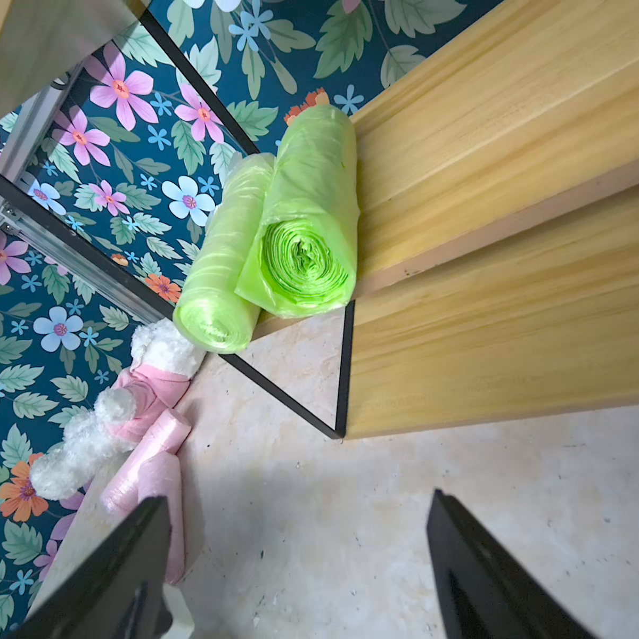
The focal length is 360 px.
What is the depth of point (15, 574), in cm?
61.8
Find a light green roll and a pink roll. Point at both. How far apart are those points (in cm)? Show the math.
Light green roll: at (213, 316), depth ≈ 20.1 cm
Pink roll: at (170, 429), depth ≈ 50.6 cm
Gap across the image ≈ 19.7 cm
Depth gap = 50.6 - 20.1 = 30.5 cm
Total distance = √(gap across the image² + depth gap²) = √(19.7² + 30.5²) = 36.3 cm
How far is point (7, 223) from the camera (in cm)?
68.4
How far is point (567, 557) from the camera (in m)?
0.207
